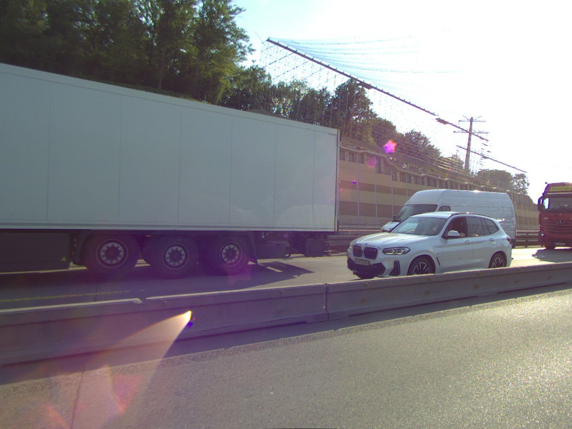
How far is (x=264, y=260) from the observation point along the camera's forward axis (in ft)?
36.6

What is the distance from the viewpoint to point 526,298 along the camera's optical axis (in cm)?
654

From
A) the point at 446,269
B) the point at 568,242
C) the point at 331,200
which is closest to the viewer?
the point at 446,269

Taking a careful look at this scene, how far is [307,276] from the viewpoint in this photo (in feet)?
28.4

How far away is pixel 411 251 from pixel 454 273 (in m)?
0.91

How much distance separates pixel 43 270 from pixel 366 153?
67616mm

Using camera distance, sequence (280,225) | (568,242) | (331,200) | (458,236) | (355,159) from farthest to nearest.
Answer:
1. (355,159)
2. (568,242)
3. (331,200)
4. (280,225)
5. (458,236)

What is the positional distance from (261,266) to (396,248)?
3982mm

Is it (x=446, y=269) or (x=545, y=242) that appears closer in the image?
(x=446, y=269)

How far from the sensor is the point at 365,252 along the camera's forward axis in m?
7.82

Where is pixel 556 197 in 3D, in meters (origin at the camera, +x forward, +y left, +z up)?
(20.49, -16.46, 0.97)

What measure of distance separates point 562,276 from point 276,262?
7.71 m

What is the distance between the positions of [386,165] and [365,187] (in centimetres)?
899

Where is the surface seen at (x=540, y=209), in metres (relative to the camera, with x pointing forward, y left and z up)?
(19.53, -14.72, 0.26)

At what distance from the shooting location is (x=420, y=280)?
20.3 feet

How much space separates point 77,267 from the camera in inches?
356

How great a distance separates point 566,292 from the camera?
23.5 feet

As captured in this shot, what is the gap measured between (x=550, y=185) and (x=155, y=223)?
21.5 meters

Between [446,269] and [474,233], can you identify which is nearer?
[446,269]

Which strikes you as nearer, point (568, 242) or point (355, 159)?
point (568, 242)

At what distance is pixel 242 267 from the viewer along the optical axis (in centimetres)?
924

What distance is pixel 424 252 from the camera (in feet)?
24.3

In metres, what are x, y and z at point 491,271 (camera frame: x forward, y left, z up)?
(7.18, -4.33, -1.15)
